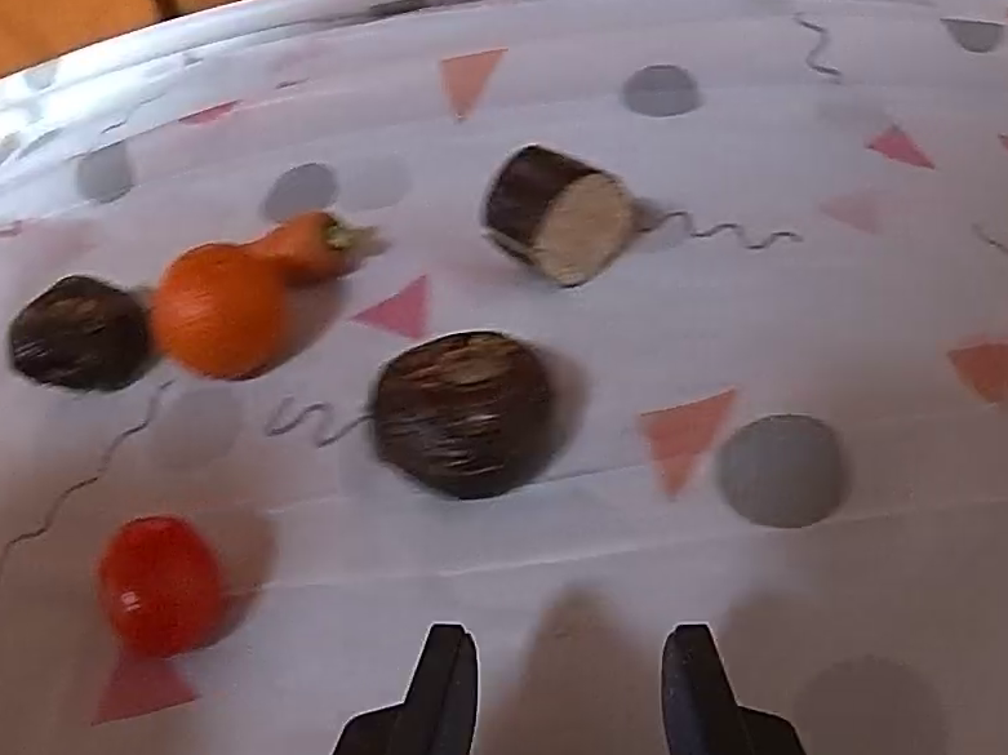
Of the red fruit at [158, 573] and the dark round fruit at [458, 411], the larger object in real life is the dark round fruit.
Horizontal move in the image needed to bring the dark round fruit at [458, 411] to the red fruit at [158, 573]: left.
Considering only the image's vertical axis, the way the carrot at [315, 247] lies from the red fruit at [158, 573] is up.
